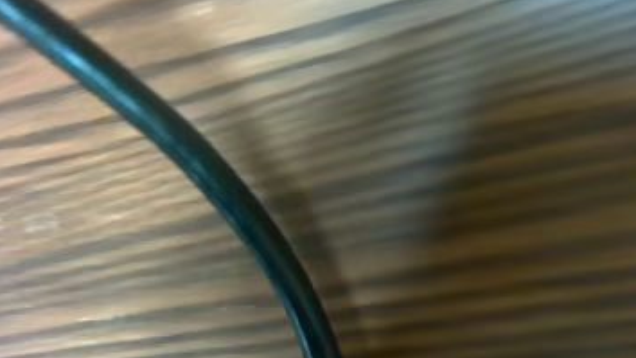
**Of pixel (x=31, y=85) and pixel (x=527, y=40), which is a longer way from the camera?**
Pixel (x=31, y=85)

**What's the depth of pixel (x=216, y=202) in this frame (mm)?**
95mm

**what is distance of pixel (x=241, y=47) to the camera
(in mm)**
92mm

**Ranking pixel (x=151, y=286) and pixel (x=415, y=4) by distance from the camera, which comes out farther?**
Pixel (x=151, y=286)

